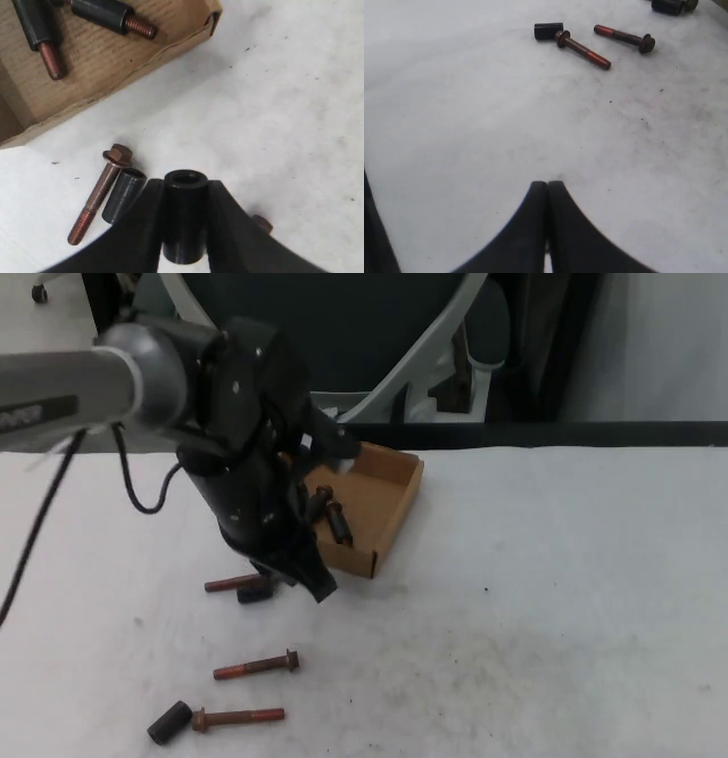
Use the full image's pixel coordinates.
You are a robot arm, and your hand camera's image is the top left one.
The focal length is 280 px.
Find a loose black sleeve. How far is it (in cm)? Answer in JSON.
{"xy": [122, 196], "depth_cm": 17.5}
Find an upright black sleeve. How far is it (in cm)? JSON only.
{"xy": [185, 222], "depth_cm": 10.6}
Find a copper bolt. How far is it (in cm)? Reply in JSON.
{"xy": [98, 196], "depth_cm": 18.1}
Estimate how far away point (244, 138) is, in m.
0.185
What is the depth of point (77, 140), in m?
0.191
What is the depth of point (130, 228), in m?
0.078
